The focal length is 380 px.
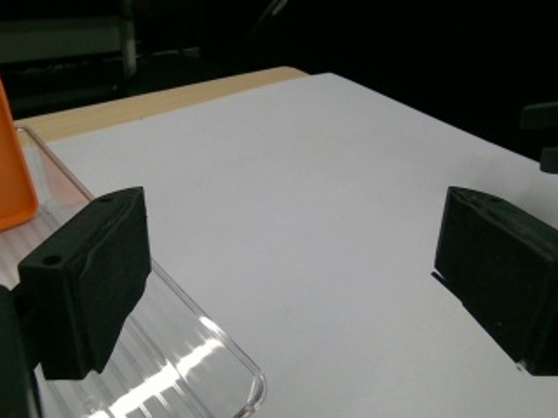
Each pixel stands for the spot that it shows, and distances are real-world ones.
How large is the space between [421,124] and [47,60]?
1613 mm

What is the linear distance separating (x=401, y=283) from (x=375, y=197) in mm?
117

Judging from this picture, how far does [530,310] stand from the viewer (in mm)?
75

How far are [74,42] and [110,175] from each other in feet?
5.027

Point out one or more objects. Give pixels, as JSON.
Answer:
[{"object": "clear rack", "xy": [170, 366]}]

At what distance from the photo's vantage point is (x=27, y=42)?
1421 mm

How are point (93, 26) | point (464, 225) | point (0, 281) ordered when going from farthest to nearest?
1. point (93, 26)
2. point (0, 281)
3. point (464, 225)

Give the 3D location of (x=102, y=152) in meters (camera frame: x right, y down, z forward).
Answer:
(-0.181, -0.058, 0.380)

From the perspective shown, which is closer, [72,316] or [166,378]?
[72,316]

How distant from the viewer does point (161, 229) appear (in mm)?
311

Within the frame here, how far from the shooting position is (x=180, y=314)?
0.182 meters

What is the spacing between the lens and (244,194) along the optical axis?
14.48 inches

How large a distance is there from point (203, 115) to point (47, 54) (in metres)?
1.420

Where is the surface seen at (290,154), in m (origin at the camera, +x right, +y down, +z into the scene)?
(0.013, -0.064, 0.443)

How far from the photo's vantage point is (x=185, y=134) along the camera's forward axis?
0.436 m

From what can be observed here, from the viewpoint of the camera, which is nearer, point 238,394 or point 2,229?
point 238,394

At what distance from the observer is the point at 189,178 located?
37.2cm

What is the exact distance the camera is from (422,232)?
1.217ft
